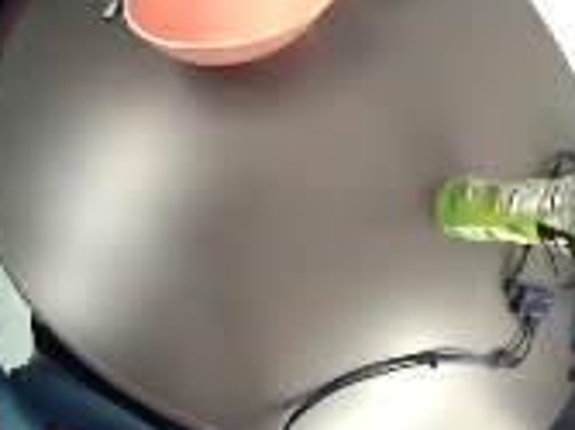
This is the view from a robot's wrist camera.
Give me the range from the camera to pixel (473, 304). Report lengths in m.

roughly 0.247 metres

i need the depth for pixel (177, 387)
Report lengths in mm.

roughly 227 millimetres

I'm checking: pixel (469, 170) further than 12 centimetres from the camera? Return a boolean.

true

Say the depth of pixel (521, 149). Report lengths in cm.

roughly 24.9 centimetres

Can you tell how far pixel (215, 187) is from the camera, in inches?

roughly 9.3 inches

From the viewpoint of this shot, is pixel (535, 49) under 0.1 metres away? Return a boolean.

false

